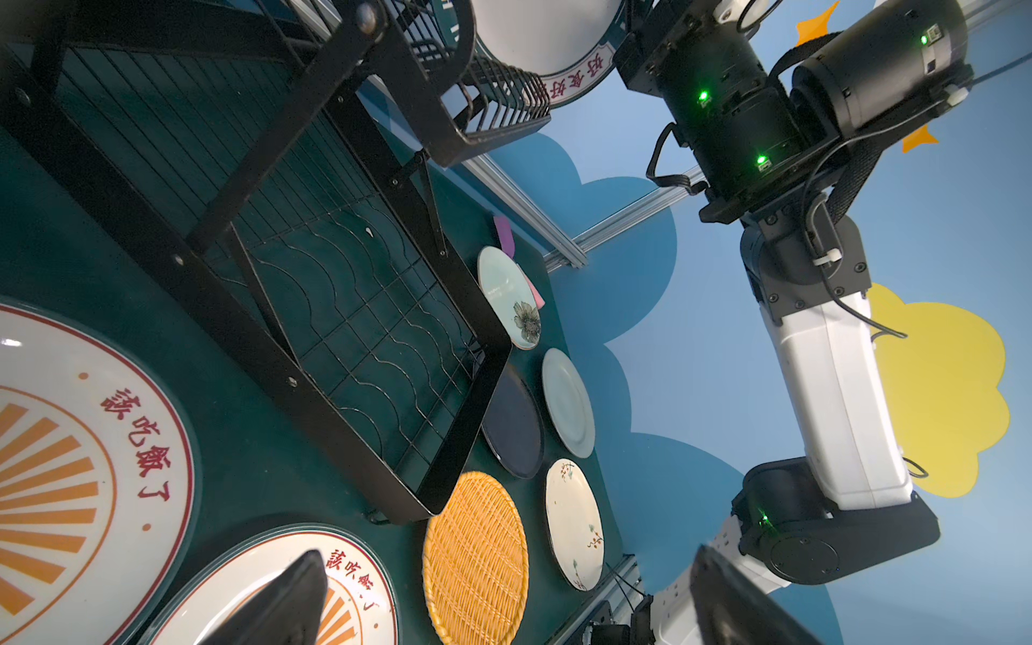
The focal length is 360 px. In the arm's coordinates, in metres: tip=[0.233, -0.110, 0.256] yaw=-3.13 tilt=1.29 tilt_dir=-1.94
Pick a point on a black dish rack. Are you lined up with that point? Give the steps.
Black dish rack: pixel (191, 115)
Spot straight below the gripper: (176, 614)
Offset right in the picture ≈ -0.136 m (measured parallel to the ground, though from here the point appears right of the landing spot)
Offset up in the picture ≈ 0.325 m
Picture right, in the arm's axes = (cos(yaw), sin(yaw)) = (cos(-3.13), sin(-3.13)) = (-1.000, -0.012)
Picture up, in the arm's axes = (-sin(yaw), cos(yaw)) = (0.012, -1.000)
Move = offset right × picture right + offset up × picture up = -0.136 × (-1.000, -0.012) + 0.325 × (0.012, -1.000) = (0.140, -0.323) m
Goal = tip + move = (0.233, -0.110) + (0.140, -0.323) = (0.373, -0.433) m
Length of the move = √(0.140² + (-0.323)²) = 0.352 m
Lined up (within 0.02 m)? 0.352 ≥ 0.02, so no
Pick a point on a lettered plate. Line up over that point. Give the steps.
Lettered plate: pixel (98, 464)
Spot straight below the gripper: (176, 614)
Offset right in the picture ≈ -0.064 m
Offset up in the picture ≈ 0.066 m
Picture right, in the arm's axes = (cos(yaw), sin(yaw)) = (cos(-3.13), sin(-3.13)) = (-1.000, -0.012)
Picture up, in the arm's axes = (-sin(yaw), cos(yaw)) = (0.012, -1.000)
Move = offset right × picture right + offset up × picture up = -0.064 × (-1.000, -0.012) + 0.066 × (0.012, -1.000) = (0.065, -0.065) m
Goal = tip + move = (0.233, -0.110) + (0.065, -0.065) = (0.298, -0.175) m
Length of the move = √(0.065² + (-0.065)²) = 0.092 m
Lined up before moving (within 0.02 m)? 0.092 ≥ 0.02, so no
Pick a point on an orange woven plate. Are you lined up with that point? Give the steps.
Orange woven plate: pixel (474, 547)
Spot straight below the gripper: (176, 614)
Offset right in the picture ≈ 0.262 m
Offset up in the picture ≈ 0.070 m
Picture right, in the arm's axes = (cos(yaw), sin(yaw)) = (cos(-3.13), sin(-3.13)) = (-1.000, -0.012)
Picture up, in the arm's axes = (-sin(yaw), cos(yaw)) = (0.012, -1.000)
Move = offset right × picture right + offset up × picture up = 0.262 × (-1.000, -0.012) + 0.070 × (0.012, -1.000) = (-0.261, -0.073) m
Goal = tip + move = (0.233, -0.110) + (-0.261, -0.073) = (-0.028, -0.183) m
Length of the move = √((-0.261)² + (-0.073)²) = 0.271 m
Lined up (within 0.02 m)? 0.271 ≥ 0.02, so no
